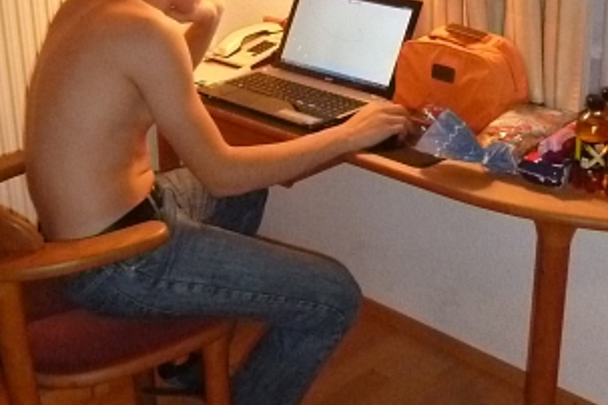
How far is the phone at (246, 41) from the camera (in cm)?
249.7
